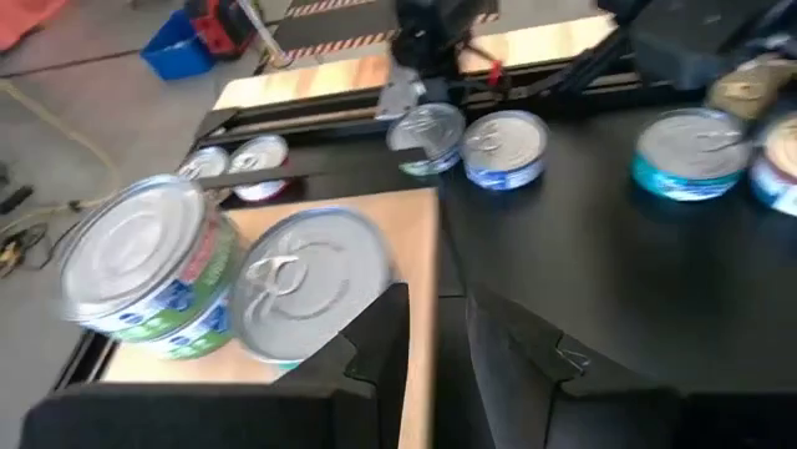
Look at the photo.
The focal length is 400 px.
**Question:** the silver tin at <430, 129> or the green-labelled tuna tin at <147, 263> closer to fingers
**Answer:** The hand is nearer to either the silver tin at <430, 129> or the green-labelled tuna tin at <147, 263>, and that one is the green-labelled tuna tin.

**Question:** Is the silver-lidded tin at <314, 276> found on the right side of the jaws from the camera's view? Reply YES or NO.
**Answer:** NO

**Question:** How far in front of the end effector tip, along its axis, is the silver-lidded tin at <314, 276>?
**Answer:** The approach-axis offset between the TCP and the silver-lidded tin at <314, 276> is 9.1 centimetres.

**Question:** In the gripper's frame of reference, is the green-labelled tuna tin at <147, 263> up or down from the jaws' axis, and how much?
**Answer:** The up/down move of the end effector in its own frame that lines it up with the green-labelled tuna tin at <147, 263> is 2.6 centimetres down.

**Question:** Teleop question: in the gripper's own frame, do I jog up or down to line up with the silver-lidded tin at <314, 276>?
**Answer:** In the tool frame, pointing straight at the silver-lidded tin at <314, 276> requires the gripper to move down.

